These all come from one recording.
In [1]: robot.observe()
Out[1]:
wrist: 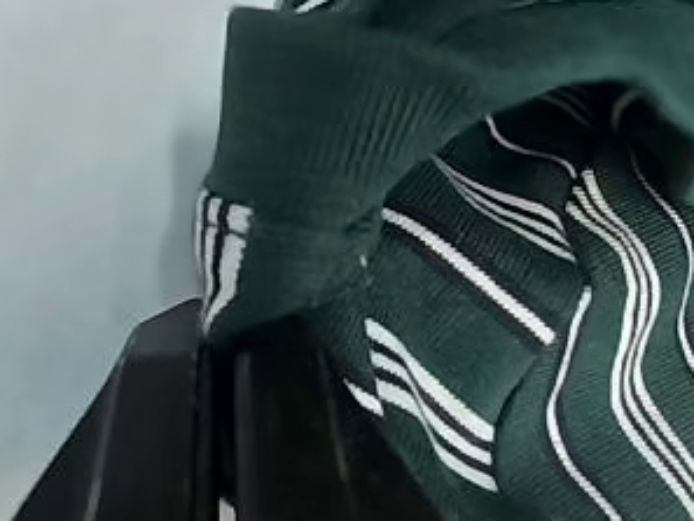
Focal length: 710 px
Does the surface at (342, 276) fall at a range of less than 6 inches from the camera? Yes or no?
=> yes
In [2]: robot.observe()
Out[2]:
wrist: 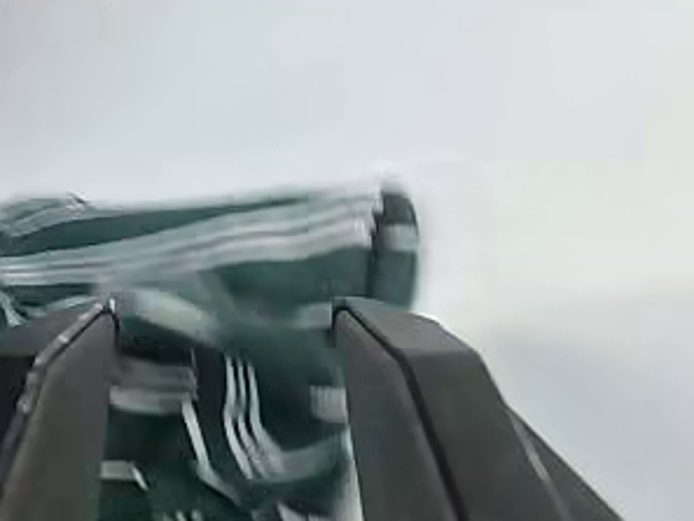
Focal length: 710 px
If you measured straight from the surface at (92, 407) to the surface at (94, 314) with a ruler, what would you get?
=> around 0.5 inches
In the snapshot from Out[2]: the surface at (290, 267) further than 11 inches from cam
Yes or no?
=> no
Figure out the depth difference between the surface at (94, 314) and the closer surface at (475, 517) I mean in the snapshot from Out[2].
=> around 1.1 inches
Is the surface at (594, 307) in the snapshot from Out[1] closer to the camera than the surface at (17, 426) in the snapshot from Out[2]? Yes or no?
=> no
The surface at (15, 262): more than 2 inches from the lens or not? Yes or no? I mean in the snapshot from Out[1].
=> yes
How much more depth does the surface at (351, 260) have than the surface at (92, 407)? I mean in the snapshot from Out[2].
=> around 3.6 inches
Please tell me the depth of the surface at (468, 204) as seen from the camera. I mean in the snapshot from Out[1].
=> around 5.1 inches
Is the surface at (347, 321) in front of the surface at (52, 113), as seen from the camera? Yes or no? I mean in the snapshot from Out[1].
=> yes
